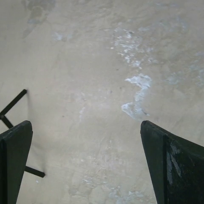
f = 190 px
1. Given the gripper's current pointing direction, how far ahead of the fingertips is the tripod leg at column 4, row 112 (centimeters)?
10.7
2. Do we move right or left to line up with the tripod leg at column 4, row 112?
left
